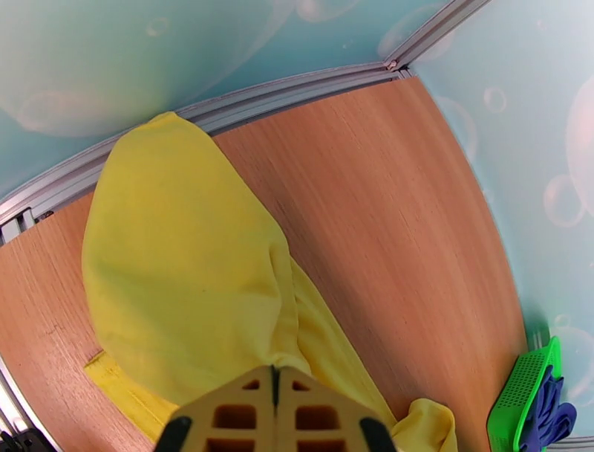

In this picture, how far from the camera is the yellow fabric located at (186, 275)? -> ~214 mm
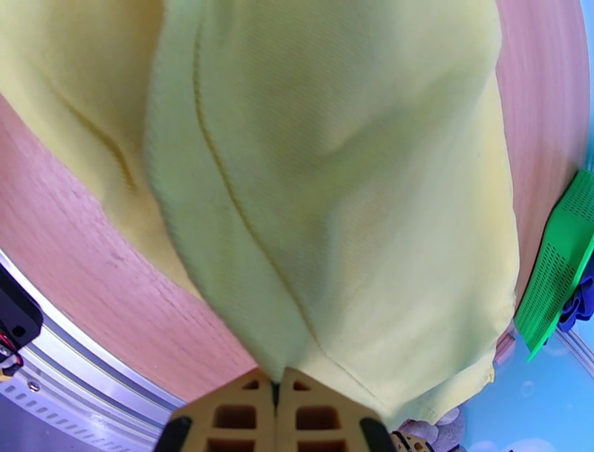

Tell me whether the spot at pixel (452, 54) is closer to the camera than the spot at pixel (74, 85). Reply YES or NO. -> NO
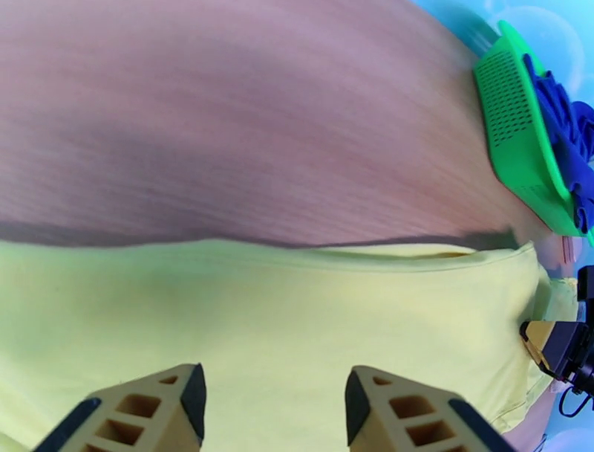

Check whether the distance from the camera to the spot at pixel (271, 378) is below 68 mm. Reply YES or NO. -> NO
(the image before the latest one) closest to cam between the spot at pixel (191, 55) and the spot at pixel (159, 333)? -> The spot at pixel (191, 55)
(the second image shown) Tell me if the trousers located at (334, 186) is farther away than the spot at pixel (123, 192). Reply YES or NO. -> YES
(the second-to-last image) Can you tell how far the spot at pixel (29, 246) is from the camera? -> ~104 mm
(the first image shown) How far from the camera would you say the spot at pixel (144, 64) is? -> ~221 mm
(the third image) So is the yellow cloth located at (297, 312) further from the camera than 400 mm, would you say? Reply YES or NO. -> NO
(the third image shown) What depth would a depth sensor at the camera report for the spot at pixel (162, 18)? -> ~186 mm
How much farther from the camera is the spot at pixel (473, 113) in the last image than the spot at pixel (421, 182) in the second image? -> 131 mm
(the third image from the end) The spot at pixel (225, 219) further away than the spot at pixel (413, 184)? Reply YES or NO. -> NO
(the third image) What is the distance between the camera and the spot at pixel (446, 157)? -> ~252 mm
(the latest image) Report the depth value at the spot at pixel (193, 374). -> ~82 mm
